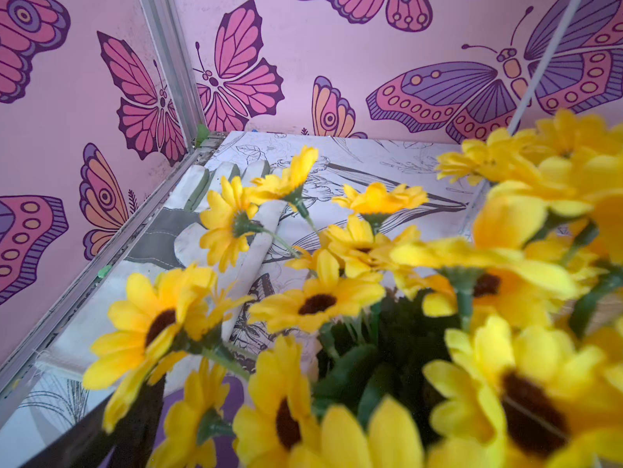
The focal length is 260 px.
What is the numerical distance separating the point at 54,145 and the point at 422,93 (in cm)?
45.5

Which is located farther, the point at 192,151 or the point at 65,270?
the point at 192,151

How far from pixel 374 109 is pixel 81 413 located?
0.453m

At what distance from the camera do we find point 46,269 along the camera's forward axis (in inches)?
10.20

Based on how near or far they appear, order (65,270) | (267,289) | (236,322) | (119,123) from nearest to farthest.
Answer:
(236,322), (267,289), (65,270), (119,123)

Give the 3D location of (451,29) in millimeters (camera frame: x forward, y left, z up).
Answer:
(332, -174, 239)

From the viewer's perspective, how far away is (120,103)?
326 millimetres

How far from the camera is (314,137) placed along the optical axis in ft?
1.363

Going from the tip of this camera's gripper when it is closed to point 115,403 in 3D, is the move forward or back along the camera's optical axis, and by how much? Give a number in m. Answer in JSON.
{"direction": "back", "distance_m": 0.033}

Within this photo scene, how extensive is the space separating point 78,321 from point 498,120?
0.534 m

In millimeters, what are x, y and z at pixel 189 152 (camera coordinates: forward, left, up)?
(460, 222, 139)

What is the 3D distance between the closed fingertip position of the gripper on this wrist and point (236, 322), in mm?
121

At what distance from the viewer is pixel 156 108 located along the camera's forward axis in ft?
1.279

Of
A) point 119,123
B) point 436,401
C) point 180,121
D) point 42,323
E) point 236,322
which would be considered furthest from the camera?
point 180,121

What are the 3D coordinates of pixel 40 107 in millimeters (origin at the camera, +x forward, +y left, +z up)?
(236, 265, 116)

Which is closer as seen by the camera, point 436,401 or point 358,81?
point 436,401

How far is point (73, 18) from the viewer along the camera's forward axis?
256mm

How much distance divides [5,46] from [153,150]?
0.627 feet

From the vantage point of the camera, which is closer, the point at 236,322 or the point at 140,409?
the point at 140,409

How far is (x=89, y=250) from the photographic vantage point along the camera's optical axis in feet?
1.006

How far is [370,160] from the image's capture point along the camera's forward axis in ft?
1.197

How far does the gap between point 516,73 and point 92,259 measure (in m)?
0.580

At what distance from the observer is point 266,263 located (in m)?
0.241

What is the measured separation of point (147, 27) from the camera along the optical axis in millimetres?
354

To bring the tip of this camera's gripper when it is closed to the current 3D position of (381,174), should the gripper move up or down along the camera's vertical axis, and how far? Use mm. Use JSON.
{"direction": "up", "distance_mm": 121}

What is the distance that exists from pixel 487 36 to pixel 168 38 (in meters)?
0.434

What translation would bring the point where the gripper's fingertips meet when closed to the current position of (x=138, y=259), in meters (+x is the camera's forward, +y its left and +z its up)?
(0.145, 0.161, 0.026)
